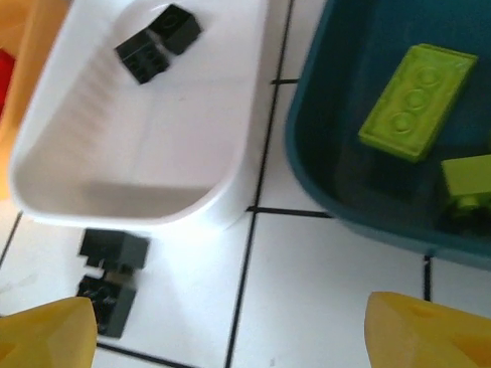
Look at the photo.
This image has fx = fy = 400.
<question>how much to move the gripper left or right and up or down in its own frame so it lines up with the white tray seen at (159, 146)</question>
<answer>left 0.048 m; down 0.047 m</answer>
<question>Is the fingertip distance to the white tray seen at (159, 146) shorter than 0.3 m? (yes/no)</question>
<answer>yes</answer>
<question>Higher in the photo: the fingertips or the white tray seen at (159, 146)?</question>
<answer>the white tray seen at (159, 146)</answer>
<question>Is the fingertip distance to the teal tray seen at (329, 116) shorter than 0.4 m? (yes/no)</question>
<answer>yes</answer>
